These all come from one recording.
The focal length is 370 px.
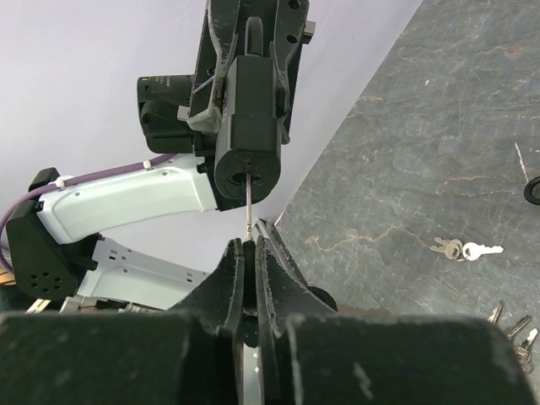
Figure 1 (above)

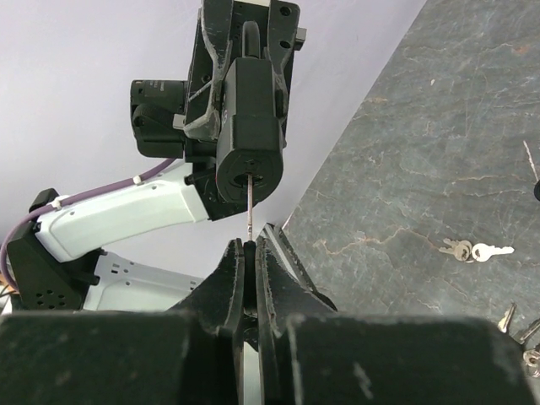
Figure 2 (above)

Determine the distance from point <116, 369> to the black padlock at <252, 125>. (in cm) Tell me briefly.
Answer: I'd say 13.0 centimeters.
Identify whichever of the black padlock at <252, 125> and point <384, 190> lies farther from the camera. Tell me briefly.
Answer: Looks like point <384, 190>.
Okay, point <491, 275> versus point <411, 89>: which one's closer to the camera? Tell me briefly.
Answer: Point <491, 275> sits closer.
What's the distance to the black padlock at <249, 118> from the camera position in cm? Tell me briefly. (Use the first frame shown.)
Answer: The depth is 15.5 centimeters.
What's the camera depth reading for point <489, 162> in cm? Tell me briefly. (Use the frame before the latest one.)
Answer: The depth is 43.9 centimeters.
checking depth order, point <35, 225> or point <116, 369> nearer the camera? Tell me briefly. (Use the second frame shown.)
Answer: I'd say point <116, 369>.
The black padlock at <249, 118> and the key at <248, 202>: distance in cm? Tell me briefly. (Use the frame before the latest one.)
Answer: It comes to 4.0 centimeters.
